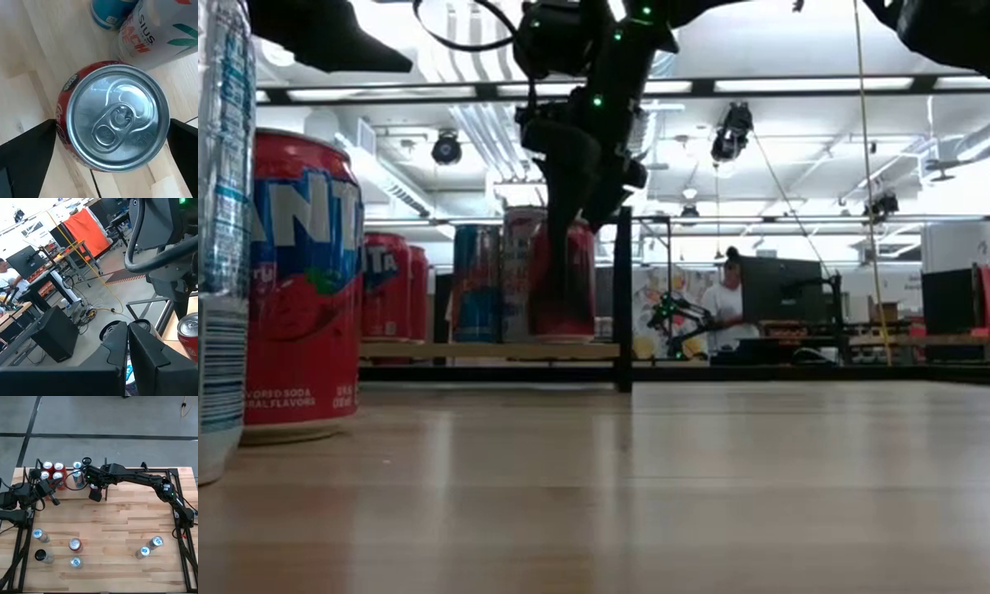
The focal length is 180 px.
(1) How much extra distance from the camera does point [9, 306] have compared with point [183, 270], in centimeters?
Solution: 272 cm
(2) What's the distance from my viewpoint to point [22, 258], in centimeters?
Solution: 305 cm
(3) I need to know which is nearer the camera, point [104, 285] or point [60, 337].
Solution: point [60, 337]
